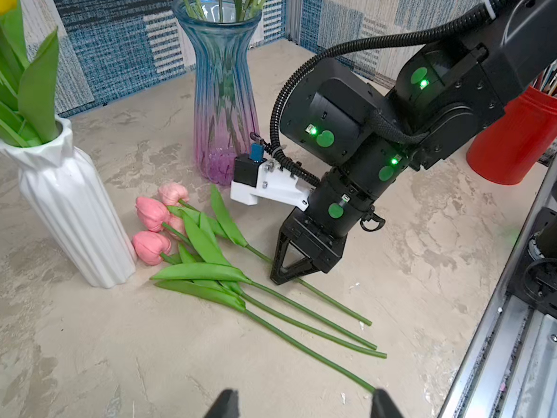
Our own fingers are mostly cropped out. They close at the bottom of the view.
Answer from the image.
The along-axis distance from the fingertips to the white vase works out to 189 mm.
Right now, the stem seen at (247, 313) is 285 mm from the gripper tips.
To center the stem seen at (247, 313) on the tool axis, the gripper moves 69 mm left and 163 mm down.
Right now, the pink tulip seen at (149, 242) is 346 mm from the gripper tips.
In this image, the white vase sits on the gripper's left.
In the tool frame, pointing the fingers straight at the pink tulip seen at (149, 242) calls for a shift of 189 mm left and 102 mm down.
